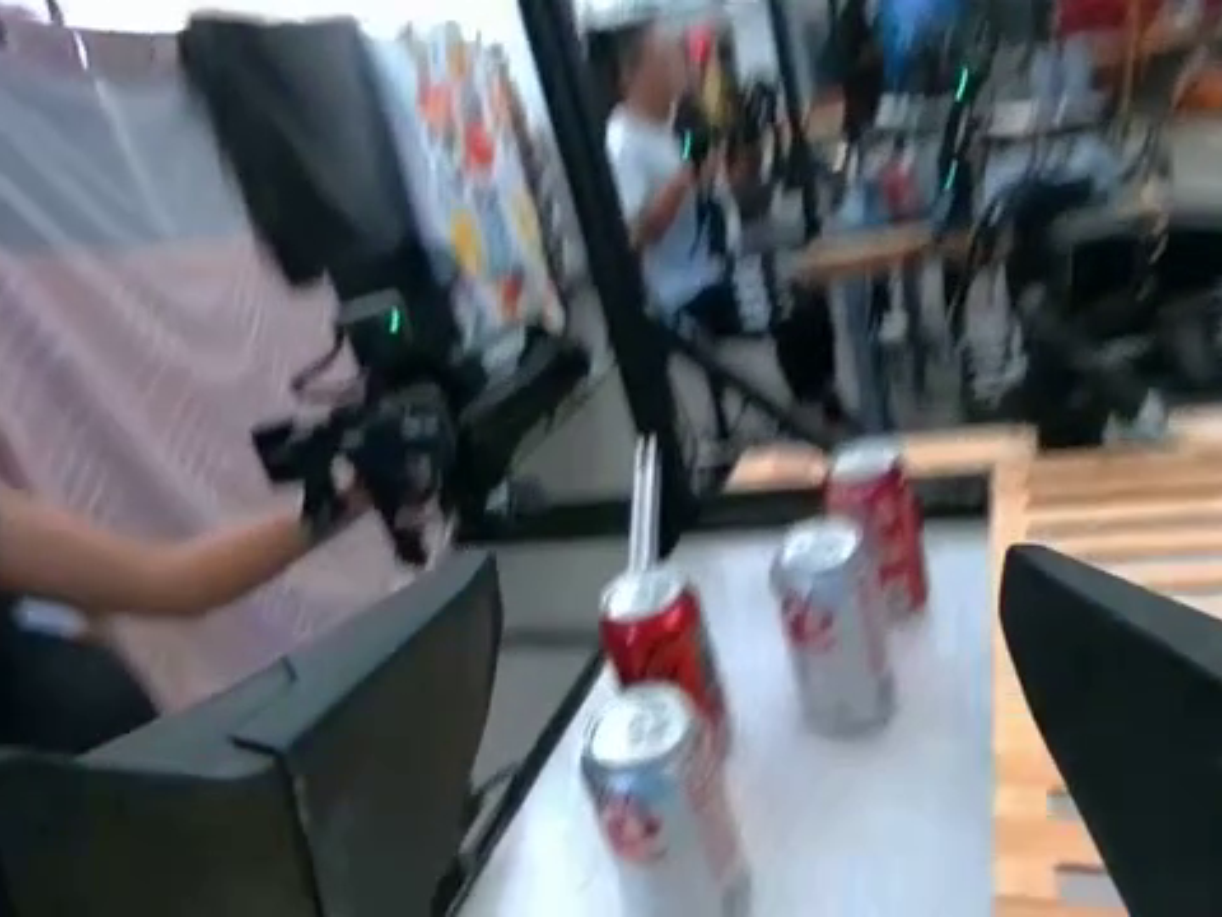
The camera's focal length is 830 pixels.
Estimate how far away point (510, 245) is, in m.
3.701
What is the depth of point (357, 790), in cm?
6.8
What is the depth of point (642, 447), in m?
0.810
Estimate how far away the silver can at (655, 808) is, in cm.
40.2
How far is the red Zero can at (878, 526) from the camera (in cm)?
62.9
